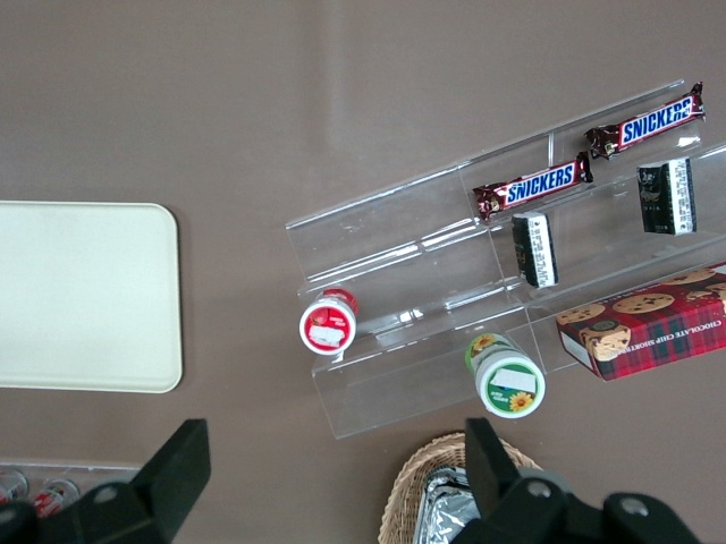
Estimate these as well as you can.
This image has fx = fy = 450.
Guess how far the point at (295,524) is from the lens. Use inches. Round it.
25 in
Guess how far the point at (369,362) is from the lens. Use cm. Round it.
58 cm
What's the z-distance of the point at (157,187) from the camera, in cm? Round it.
59 cm
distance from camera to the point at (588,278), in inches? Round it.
22 in
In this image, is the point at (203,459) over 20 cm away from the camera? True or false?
false
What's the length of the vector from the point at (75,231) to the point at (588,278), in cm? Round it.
66 cm
